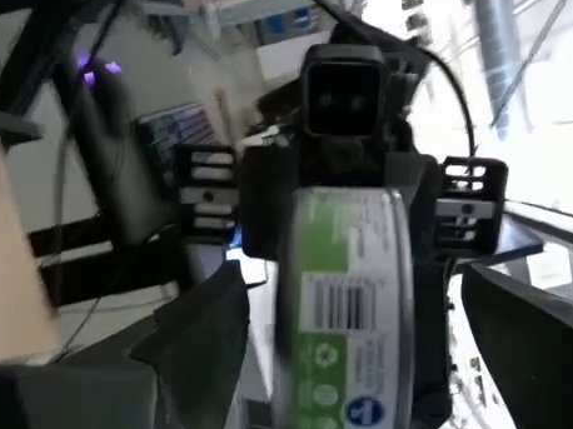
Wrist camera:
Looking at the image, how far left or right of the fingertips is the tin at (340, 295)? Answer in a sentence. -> That's 0.007 m to the left.
